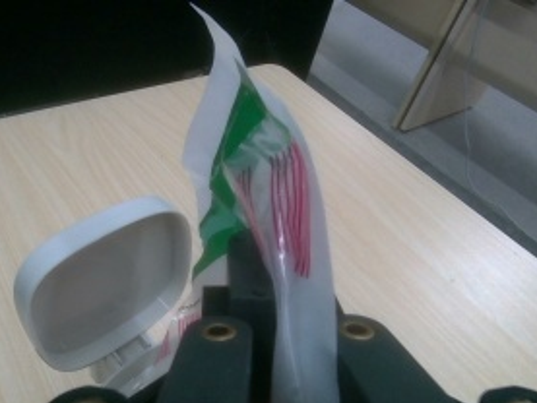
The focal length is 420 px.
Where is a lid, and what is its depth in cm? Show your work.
Pixel: (101, 278)
Edge pixels: (24, 329), (188, 230)
Apparent span = √((188 - 24)² + (329 - 230)²) = 192 px
Actual span ≈ 7.4 cm
Distance = focal length · actual span / apparent span = 420 · 7.4 / 192 = 16.2 cm
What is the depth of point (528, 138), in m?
1.973
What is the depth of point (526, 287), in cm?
41.2
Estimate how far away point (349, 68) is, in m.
2.179
